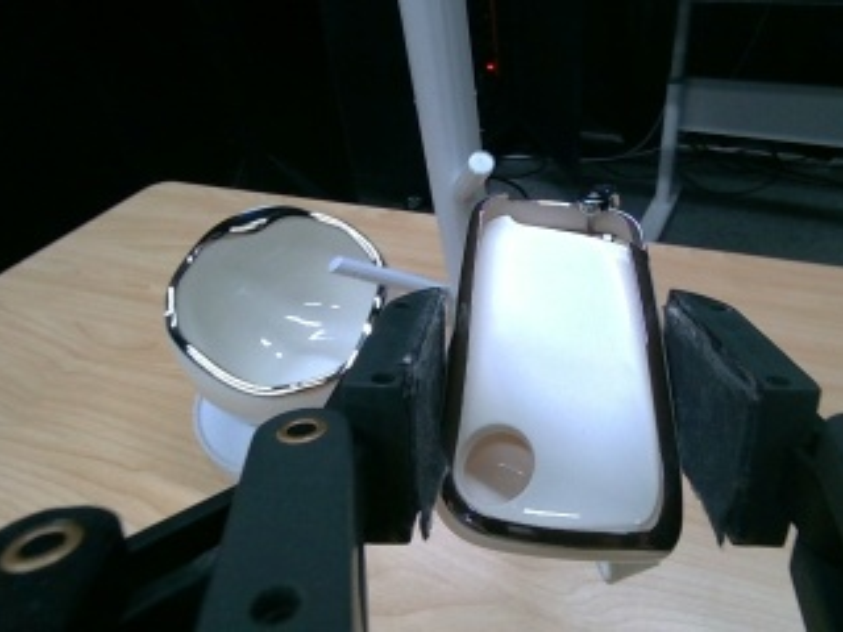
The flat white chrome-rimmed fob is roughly 3.3 centimeters across.
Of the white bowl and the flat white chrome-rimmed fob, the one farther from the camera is the white bowl.
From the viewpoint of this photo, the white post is 18.1 centimeters away.
